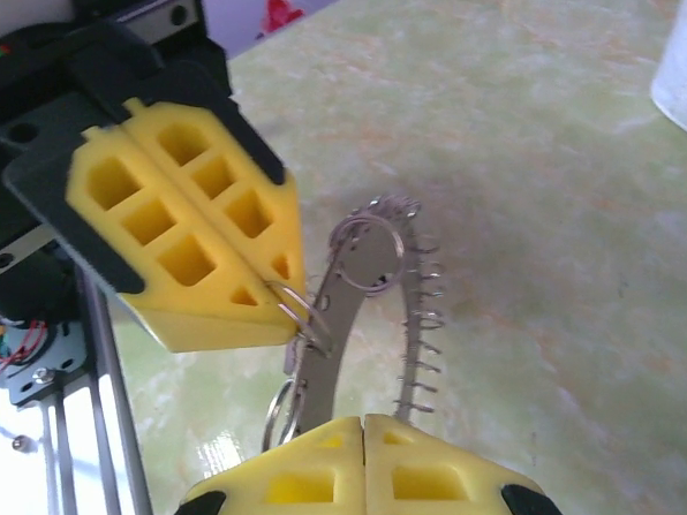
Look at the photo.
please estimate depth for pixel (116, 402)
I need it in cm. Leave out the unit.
33.9
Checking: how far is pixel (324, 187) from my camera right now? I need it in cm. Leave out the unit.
40.5
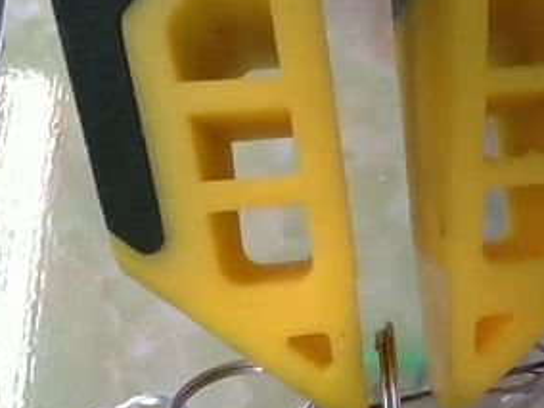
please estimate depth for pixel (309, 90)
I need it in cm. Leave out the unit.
7.6
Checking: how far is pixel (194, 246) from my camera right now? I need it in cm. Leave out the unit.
8.4
